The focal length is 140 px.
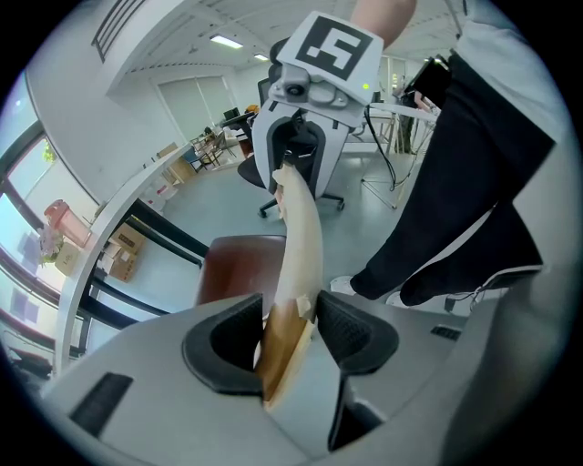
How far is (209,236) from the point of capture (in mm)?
1157

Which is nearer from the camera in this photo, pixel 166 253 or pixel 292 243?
pixel 292 243

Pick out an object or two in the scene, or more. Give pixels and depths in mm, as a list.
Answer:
- backrest [305, 219]: 103 mm

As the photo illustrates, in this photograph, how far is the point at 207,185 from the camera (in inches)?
70.84

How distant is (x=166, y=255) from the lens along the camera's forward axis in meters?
1.153

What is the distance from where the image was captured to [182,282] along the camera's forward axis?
0.924 meters

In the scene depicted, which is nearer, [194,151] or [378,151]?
[378,151]

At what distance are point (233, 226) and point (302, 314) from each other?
1.196 metres

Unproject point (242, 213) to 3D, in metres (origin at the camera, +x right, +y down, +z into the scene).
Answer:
(-0.429, -0.146, 1.230)

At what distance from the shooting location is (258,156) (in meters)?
0.152

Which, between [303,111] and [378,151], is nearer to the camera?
[303,111]

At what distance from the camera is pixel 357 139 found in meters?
1.469

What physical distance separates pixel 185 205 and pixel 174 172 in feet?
3.730

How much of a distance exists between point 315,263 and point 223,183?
1947 mm

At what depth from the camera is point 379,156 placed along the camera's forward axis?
4.431 ft

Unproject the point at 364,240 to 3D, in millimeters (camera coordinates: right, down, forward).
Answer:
(498, 77, 831)

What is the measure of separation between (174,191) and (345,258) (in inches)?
110.94

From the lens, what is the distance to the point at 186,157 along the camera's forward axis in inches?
97.99
